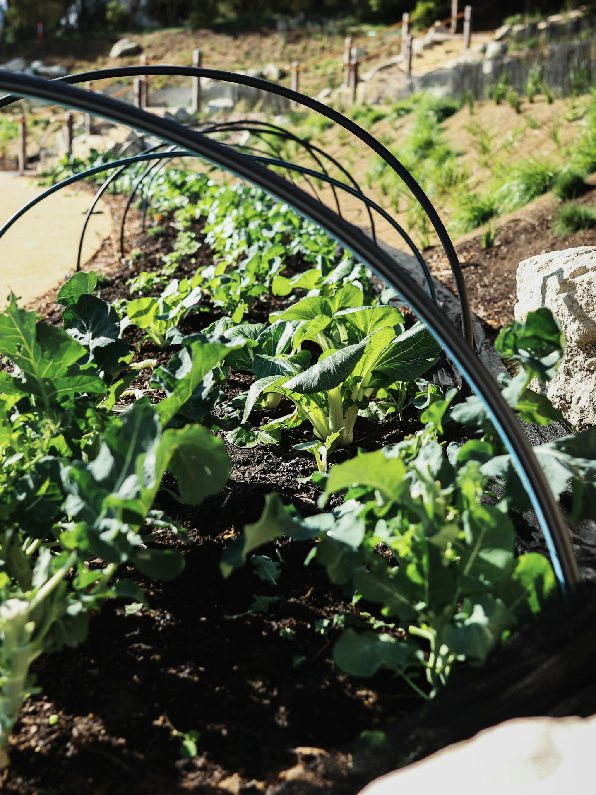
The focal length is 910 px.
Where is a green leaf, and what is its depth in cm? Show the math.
Position in the image: (187, 377)
Opposite edges: (159, 417), (212, 343)
Size in the image = sqrt((212 - 159)**2 + (417 - 343)**2) = 91 px
True size ~ 18.1 cm
Depth = focal length * true size / size in the image = 910 * 18.1 / 91 = 181.0 cm
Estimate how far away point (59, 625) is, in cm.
165.2
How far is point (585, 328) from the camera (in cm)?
236.6
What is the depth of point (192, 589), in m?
1.89
